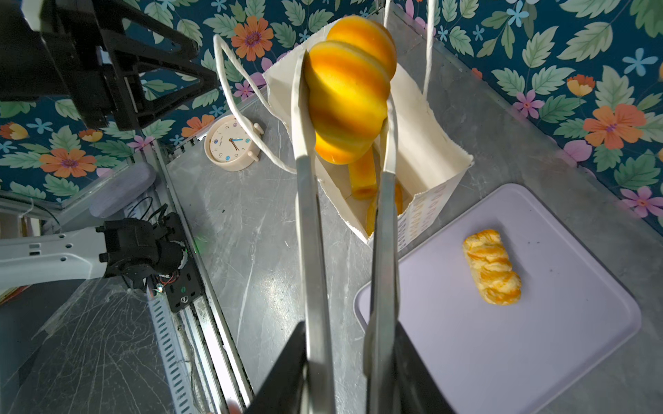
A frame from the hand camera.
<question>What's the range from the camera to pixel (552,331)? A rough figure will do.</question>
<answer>approx. 37 cm</answer>
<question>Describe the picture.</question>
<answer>A gripper holds a golden bun over an open pale bag on a grey surface, beside a lilac tray with a roll on it, with a robot arm at the left and patterned wallpaper behind.</answer>
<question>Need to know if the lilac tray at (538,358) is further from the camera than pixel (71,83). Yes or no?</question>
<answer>yes</answer>
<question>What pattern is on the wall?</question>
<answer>It has colourful flowers and leaves on a dark teal background.</answer>
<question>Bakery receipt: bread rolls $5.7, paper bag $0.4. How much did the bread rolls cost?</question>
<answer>$5.7</answer>
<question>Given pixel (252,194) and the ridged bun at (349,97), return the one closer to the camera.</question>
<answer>the ridged bun at (349,97)</answer>
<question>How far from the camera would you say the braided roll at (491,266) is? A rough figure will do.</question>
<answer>approx. 37 cm</answer>
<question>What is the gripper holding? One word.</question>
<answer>Bun</answer>
